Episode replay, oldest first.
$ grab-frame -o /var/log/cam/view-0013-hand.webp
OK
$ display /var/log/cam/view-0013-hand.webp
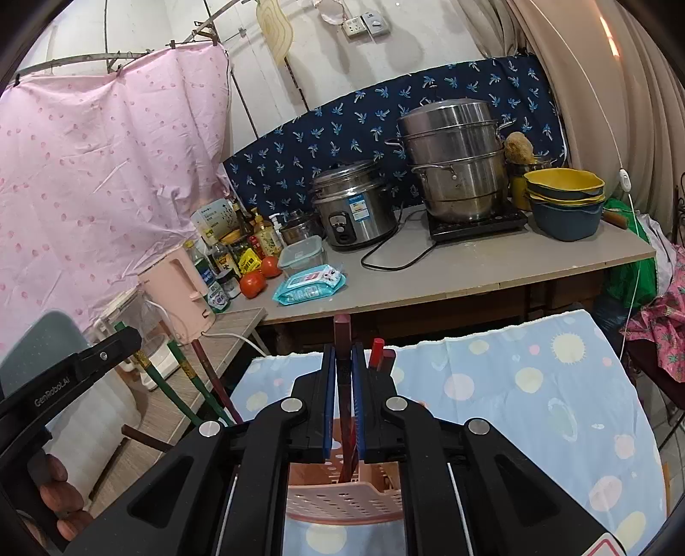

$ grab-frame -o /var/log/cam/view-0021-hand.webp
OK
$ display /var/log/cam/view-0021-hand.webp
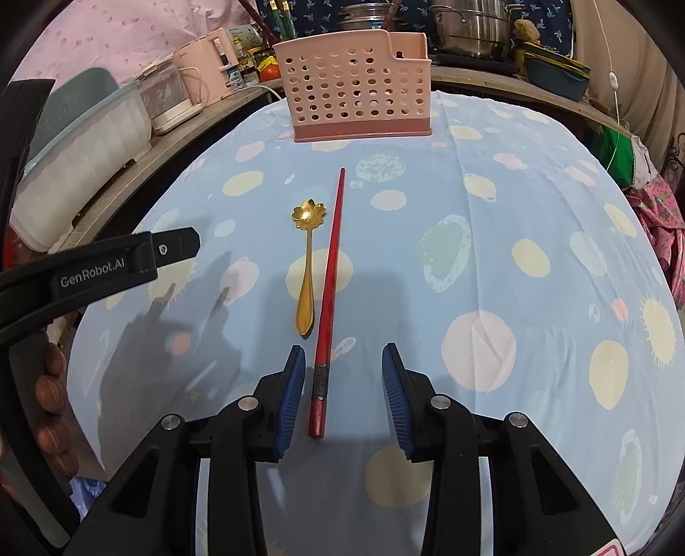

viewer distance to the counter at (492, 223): 18.5 cm
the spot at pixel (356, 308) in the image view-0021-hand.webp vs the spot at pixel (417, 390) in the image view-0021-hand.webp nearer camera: The spot at pixel (417, 390) in the image view-0021-hand.webp
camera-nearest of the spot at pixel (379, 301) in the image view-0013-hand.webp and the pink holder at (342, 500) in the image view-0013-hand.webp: The pink holder at (342, 500) in the image view-0013-hand.webp
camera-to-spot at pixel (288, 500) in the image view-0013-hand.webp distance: 18.3 cm
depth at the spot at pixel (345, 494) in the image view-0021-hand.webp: 10.2 cm
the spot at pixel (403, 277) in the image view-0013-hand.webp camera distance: 61.6 cm
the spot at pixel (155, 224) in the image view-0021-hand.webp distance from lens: 27.6 cm
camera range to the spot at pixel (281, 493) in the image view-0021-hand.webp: 10.4 cm
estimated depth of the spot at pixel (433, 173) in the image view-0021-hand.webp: 23.2 cm
